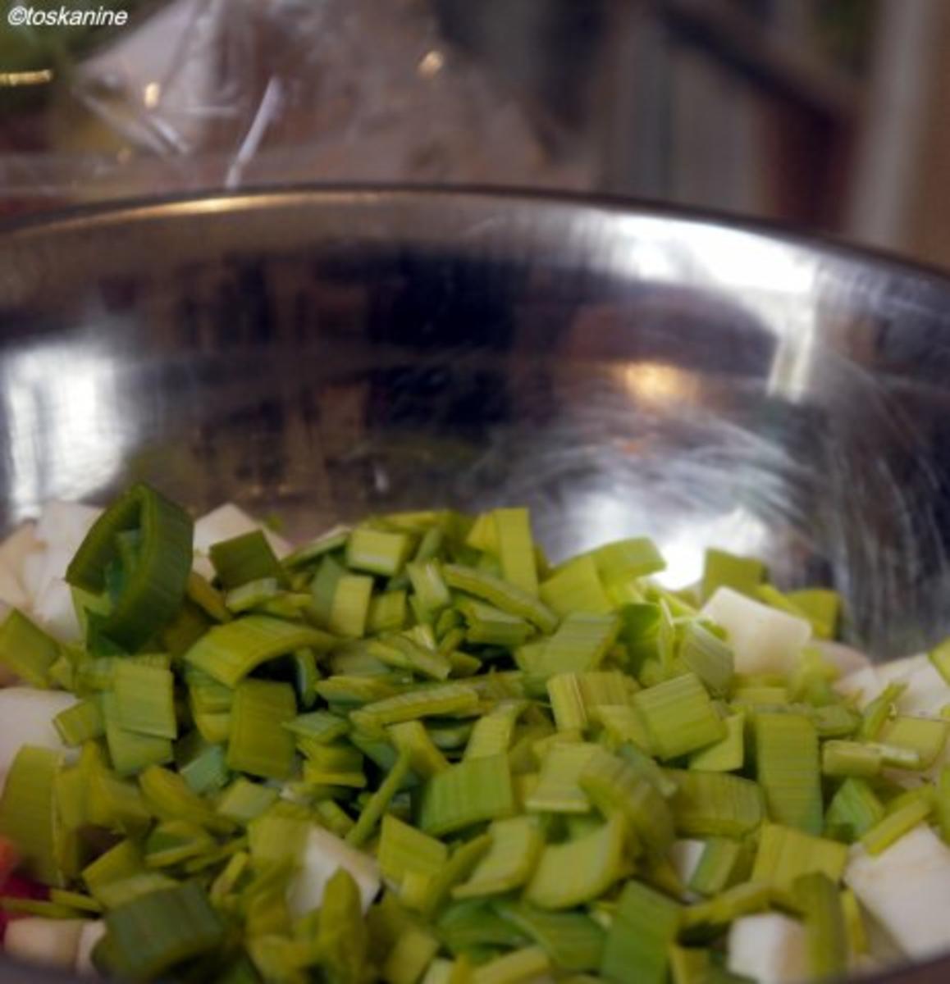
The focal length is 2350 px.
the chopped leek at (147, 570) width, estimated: 2 cm
